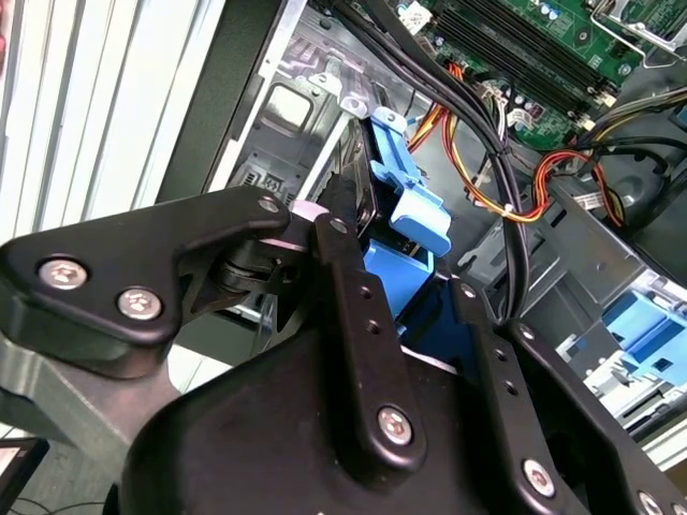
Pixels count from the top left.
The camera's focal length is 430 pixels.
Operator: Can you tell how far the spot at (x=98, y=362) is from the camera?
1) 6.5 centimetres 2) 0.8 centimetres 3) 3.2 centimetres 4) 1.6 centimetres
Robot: 1
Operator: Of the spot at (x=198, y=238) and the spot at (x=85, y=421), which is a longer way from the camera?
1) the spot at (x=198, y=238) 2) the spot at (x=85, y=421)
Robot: 1
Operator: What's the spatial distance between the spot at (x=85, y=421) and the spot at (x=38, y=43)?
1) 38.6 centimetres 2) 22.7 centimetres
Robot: 1
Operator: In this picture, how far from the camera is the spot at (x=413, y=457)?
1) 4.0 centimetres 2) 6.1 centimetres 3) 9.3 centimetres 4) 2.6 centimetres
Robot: 2
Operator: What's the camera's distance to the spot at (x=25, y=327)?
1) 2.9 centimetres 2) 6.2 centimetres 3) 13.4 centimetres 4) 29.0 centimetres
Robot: 2
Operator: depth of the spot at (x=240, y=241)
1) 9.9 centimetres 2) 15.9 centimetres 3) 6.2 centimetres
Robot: 1
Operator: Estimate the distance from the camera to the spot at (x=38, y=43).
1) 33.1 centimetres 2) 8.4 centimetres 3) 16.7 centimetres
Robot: 1
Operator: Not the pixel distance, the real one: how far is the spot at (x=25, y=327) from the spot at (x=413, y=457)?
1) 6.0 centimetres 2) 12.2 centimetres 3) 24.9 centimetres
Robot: 1
